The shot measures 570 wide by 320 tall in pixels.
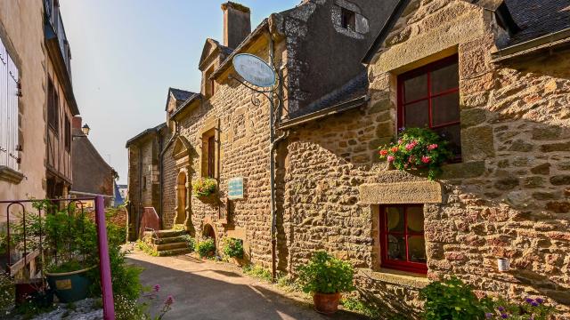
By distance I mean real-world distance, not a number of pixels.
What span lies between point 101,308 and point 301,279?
341 cm

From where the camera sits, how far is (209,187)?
10055mm

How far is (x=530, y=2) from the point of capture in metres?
5.37

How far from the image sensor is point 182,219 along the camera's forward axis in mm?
13164

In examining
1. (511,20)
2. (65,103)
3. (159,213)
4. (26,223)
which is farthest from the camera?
(159,213)

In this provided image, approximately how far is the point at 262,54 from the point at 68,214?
590cm

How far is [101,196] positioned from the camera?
2.70m

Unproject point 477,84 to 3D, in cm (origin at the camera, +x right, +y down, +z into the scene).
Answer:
(237, -94, 431)

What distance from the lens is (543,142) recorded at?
378 centimetres

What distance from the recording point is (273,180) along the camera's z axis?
7.36m

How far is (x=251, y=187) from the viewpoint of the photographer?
27.2 ft

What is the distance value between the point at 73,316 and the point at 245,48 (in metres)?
7.03

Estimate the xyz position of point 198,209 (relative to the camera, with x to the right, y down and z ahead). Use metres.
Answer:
(-2.86, 1.63, 11.55)

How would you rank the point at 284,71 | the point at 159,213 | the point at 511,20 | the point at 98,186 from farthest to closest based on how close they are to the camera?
1. the point at 98,186
2. the point at 159,213
3. the point at 284,71
4. the point at 511,20

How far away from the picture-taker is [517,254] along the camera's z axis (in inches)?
154

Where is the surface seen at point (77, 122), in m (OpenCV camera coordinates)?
(-12.84, -2.34, 21.62)

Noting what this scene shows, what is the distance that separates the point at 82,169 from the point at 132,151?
539 cm

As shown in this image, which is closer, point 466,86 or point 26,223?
point 26,223

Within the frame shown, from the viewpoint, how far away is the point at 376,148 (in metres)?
5.39

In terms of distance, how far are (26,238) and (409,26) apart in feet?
17.7

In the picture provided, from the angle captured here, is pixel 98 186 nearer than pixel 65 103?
No

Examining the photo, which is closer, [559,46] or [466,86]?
[559,46]

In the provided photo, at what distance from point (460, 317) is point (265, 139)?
16.8 feet
